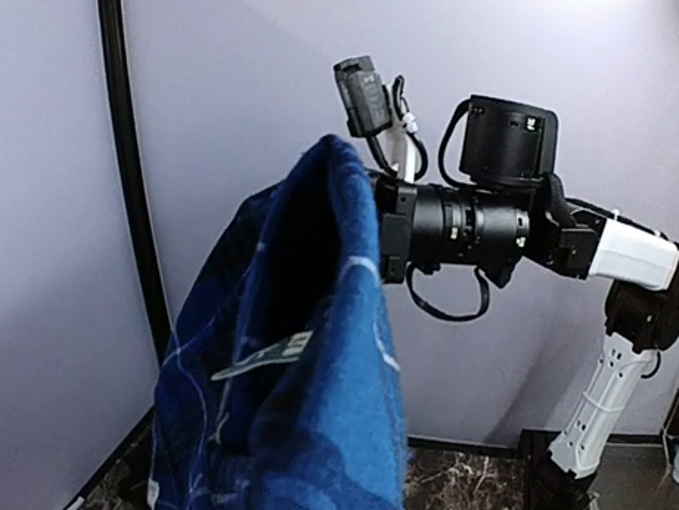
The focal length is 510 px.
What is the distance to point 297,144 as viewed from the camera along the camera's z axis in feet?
2.545

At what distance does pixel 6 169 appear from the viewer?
600 millimetres

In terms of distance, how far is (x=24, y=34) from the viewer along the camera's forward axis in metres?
0.593

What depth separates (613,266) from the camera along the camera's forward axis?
43.4 centimetres

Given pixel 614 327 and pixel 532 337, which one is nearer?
pixel 614 327

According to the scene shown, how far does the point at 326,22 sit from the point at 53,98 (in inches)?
17.16

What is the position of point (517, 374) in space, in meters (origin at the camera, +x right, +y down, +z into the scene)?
(0.314, 0.207, 0.837)

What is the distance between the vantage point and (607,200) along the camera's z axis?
0.673 metres

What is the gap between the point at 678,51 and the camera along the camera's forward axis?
562 millimetres

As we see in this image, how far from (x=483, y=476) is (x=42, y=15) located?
1.025 m

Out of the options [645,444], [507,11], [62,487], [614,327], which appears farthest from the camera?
[645,444]

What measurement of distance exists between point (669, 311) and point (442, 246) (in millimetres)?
336

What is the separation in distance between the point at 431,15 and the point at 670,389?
29.17 inches

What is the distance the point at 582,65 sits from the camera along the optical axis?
613 mm

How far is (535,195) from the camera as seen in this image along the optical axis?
36.8 cm

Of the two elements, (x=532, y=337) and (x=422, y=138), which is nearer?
(x=422, y=138)

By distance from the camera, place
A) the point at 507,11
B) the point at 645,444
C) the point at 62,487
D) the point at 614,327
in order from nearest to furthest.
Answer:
the point at 614,327 → the point at 507,11 → the point at 62,487 → the point at 645,444

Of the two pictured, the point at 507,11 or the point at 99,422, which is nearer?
the point at 507,11

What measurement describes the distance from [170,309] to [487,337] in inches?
24.33

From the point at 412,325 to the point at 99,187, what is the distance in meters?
0.592

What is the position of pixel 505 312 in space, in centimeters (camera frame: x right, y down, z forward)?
(27.2, 9.3, 79.7)

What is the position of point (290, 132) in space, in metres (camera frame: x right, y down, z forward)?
(-0.075, -0.190, 0.771)

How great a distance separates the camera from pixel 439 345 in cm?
85.3
